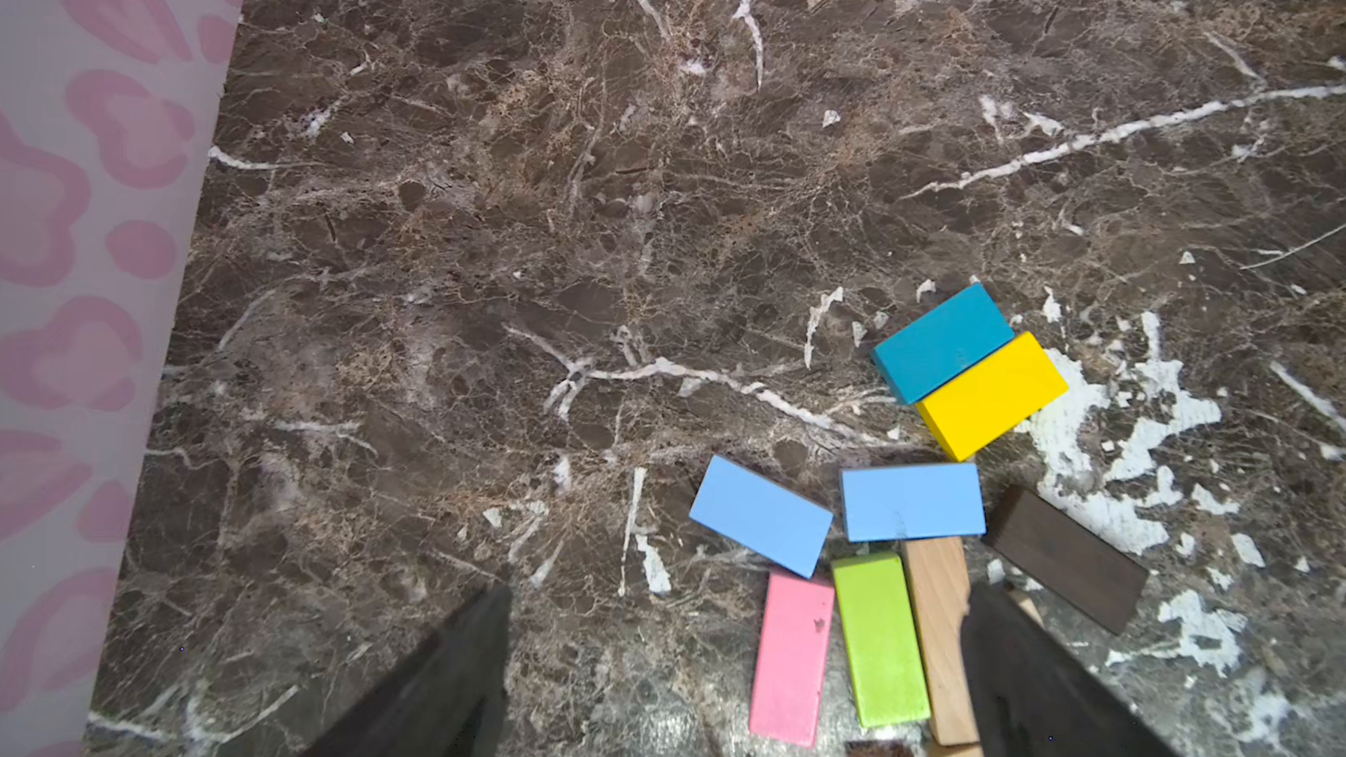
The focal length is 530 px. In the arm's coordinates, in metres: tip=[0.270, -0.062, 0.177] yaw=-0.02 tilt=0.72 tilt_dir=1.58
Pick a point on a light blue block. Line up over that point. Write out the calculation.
Light blue block: at (743, 506)
Spot straight below the gripper: (743, 521)
Offset right in the image ≈ 0.001 m
Offset up in the image ≈ 0.007 m
Image right, in the arm's axes = (cos(yaw), sin(yaw)) = (cos(-0.02), sin(-0.02)) = (1.000, -0.020)
Image up, in the arm's axes = (-sin(yaw), cos(yaw)) = (0.020, 1.000)
Move = offset right * image right + offset up * image up = 0.001 * (1.000, -0.020) + 0.007 * (0.020, 1.000) = (0.001, 0.007) m
Target = tip + move = (0.270, -0.062) + (0.001, 0.007) = (0.271, -0.055) m
Distance to move = sqrt(0.001^2 + 0.007^2) = 0.007 m
Lined up to begin with (within 0.02 m)? 0.007 < 0.02, so yes
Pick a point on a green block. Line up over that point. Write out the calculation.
Green block: at (870, 579)
Spot straight below the gripper: (743, 521)
Offset right in the image ≈ 0.056 m
Offset up in the image ≈ -0.022 m
Image right, in the arm's axes = (cos(yaw), sin(yaw)) = (cos(-0.02), sin(-0.02)) = (1.000, -0.020)
Image up, in the arm's axes = (-sin(yaw), cos(yaw)) = (0.020, 1.000)
Move = offset right * image right + offset up * image up = 0.056 * (1.000, -0.020) + (-0.022) * (0.020, 1.000) = (0.056, -0.023) m
Target = tip + move = (0.270, -0.062) + (0.056, -0.023) = (0.326, -0.085) m
Distance to move = sqrt(0.056^2 + (-0.023)^2) = 0.061 m
Lined up to begin with (within 0.02 m)? 0.061 >= 0.02, so no
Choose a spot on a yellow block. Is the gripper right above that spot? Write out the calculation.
Yellow block: at (1013, 384)
Spot straight below the gripper: (743, 521)
Offset right in the image ≈ 0.125 m
Offset up in the image ≈ 0.058 m
Image right, in the arm's axes = (cos(yaw), sin(yaw)) = (cos(-0.02), sin(-0.02)) = (1.000, -0.020)
Image up, in the arm's axes = (-sin(yaw), cos(yaw)) = (0.020, 1.000)
Move = offset right * image right + offset up * image up = 0.125 * (1.000, -0.020) + 0.058 * (0.020, 1.000) = (0.126, 0.056) m
Target = tip + move = (0.270, -0.062) + (0.126, 0.056) = (0.396, -0.006) m
Distance to move = sqrt(0.126^2 + 0.056^2) = 0.138 m
Lined up (within 0.02 m)? 0.138 >= 0.02, so no
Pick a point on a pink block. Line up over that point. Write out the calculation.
Pink block: at (796, 621)
Spot straight below the gripper: (743, 521)
Offset right in the image ≈ 0.023 m
Offset up in the image ≈ -0.039 m
Image right, in the arm's axes = (cos(yaw), sin(yaw)) = (cos(-0.02), sin(-0.02)) = (1.000, -0.020)
Image up, in the arm's axes = (-sin(yaw), cos(yaw)) = (0.020, 1.000)
Move = offset right * image right + offset up * image up = 0.023 * (1.000, -0.020) + (-0.039) * (0.020, 1.000) = (0.022, -0.039) m
Target = tip + move = (0.270, -0.062) + (0.022, -0.039) = (0.292, -0.101) m
Distance to move = sqrt(0.022^2 + (-0.039)^2) = 0.045 m
Lined up to begin with (within 0.02 m)? 0.045 >= 0.02, so no
